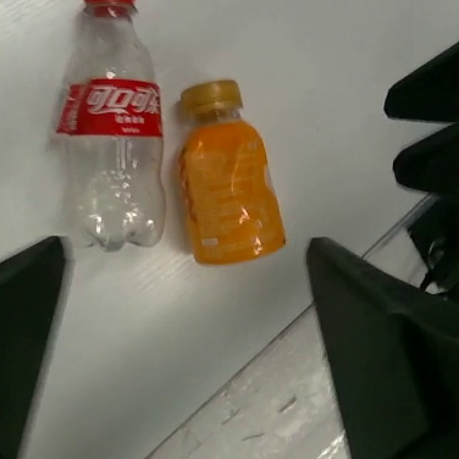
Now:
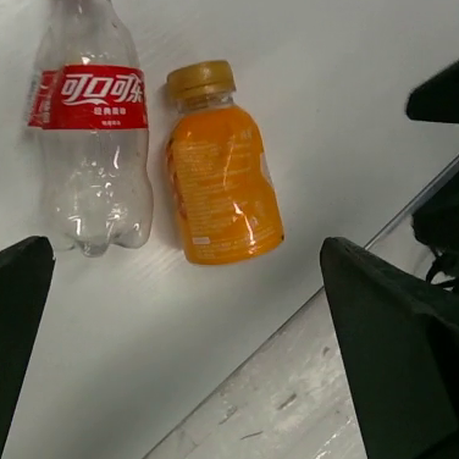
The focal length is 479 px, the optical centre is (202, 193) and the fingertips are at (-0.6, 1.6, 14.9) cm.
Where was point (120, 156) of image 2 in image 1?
[137, 162]
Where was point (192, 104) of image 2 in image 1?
[203, 118]
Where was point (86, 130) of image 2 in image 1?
[108, 136]
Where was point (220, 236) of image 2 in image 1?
[227, 237]
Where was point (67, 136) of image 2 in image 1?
[91, 141]
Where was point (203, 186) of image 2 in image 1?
[212, 191]
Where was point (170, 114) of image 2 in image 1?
[182, 127]
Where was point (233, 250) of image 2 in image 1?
[240, 250]
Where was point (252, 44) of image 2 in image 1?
[257, 67]
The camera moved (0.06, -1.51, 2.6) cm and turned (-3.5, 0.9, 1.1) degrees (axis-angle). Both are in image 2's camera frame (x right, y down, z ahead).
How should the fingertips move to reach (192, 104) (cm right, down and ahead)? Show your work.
Same point in image 1: (203, 118)
Lens distortion: small
Without the rotation = (203, 118) rotated by (3.5, -0.9, -1.1) degrees = (194, 88)
Parallax in y = 88 - 104 = -16 px
Pixels from centre = 88 - 193 = -105 px
Depth = (focal length × move down - pixels from centre × move ahead) / parallax = (479 × (-1.51) - (-105) × 2.6) / (-16) = (-723.29 - (-273)) / (-16) = -450.29 / (-16) = 28.1 cm
Right of the camera = (x - centre x) × depth / focal length = (192 - 202) × 28.1 / 479 = -0.6 cm
Down from the camera = (y - centre y) × depth / focal length = (104 - 193) × 28.1 / 479 = -5.2 cm
From the fingertips = (right, down, depth) - fingertips = (-0.6, -5.2, 28.1) - (-0.6, 1.6, 14.9) = (0.0, -6.8, 13.2) cm
If I closed now, would that point be between the fingertips? no
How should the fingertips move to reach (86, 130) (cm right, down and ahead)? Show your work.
Same point in image 1: (108, 136)
Lens distortion: small
Without the rotation = (108, 136) rotated by (3.5, -0.9, -1.1) degrees = (98, 108)
Parallax in y = 108 - 130 = -22 px
Pixels from centre = 108 - 193 = -85 px
Depth = (focal length × move down - pixels from centre × move ahead) / parallax = (479 × (-1.51) - (-85) × 2.6) / (-22) = (-723.29 - (-221)) / (-22) = -502.29 / (-22) = 22.8 cm
Right of the camera = (x - centre x) × depth / focal length = (86 - 202) × 22.8 / 479 = -5.5 cm
Down from the camera = (y - centre y) × depth / focal length = (130 - 193) × 22.8 / 479 = -3.0 cm
From the fingertips = (right, down, depth) - fingertips = (-5.5, -3.0, 22.8) - (-0.6, 1.6, 14.9) = (-4.9, -4.6, 7.9) cm
If I closed now, would that point be between the fingertips? no
